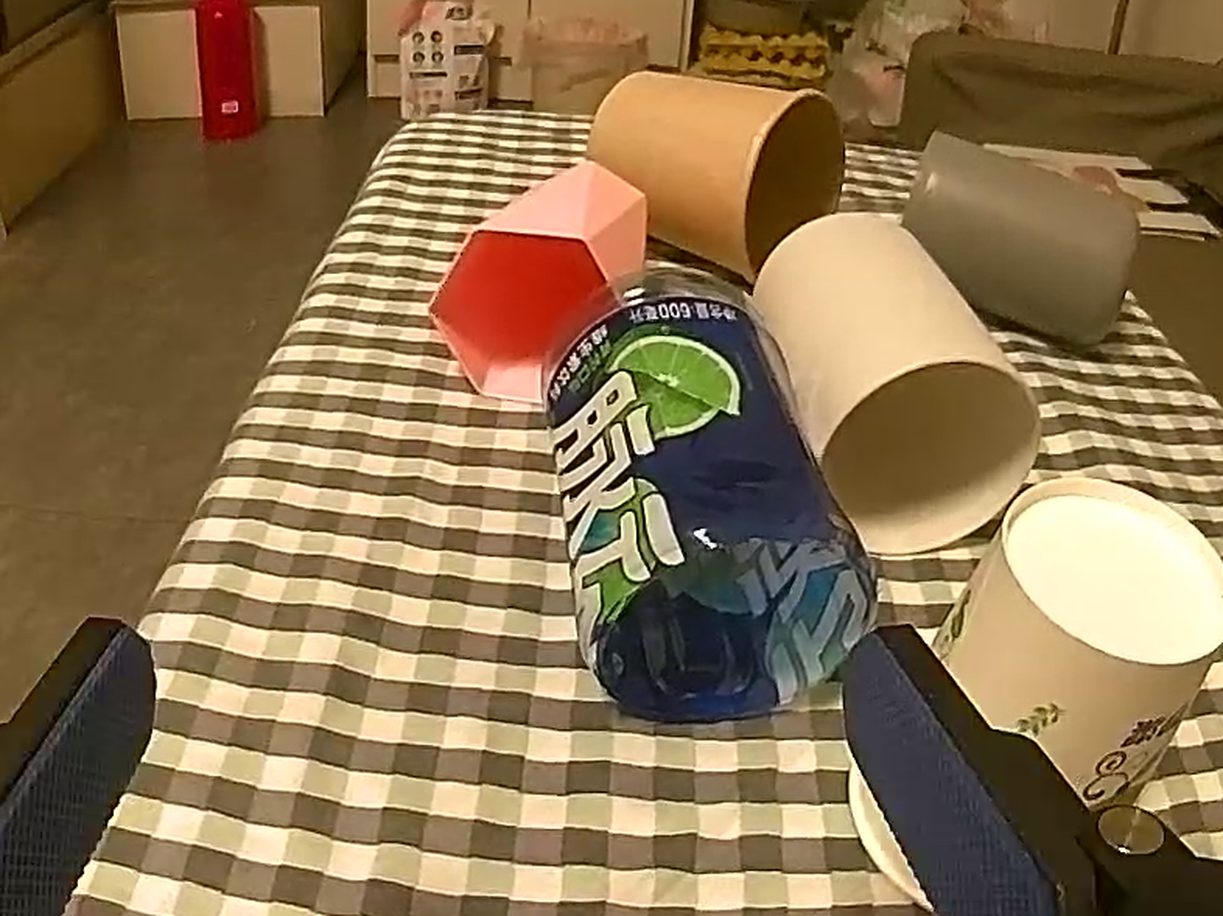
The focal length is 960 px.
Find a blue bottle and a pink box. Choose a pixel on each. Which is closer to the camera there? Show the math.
Blue bottle: at (727, 588), depth ≈ 18.9 cm
Pink box: at (536, 266), depth ≈ 30.2 cm
Comparison: 18.9 < 30.2
Closer: blue bottle
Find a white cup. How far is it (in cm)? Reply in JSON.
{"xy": [1089, 624], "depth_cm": 14.4}
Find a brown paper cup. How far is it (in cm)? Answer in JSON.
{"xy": [727, 160], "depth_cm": 36.0}
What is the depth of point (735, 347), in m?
0.239
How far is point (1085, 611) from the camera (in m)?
0.147
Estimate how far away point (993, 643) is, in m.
0.155
